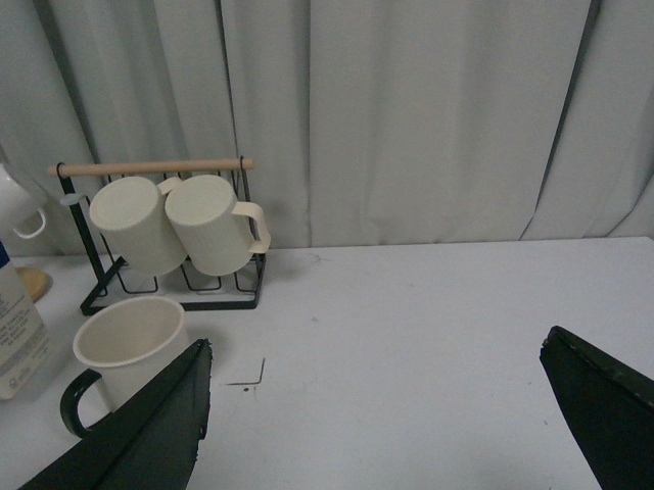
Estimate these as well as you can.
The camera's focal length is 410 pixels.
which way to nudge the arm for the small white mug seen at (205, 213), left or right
left
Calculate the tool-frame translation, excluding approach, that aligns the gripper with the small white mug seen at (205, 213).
136 millimeters to the left, then 111 millimeters down
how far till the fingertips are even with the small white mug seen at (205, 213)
approximately 311 millimeters
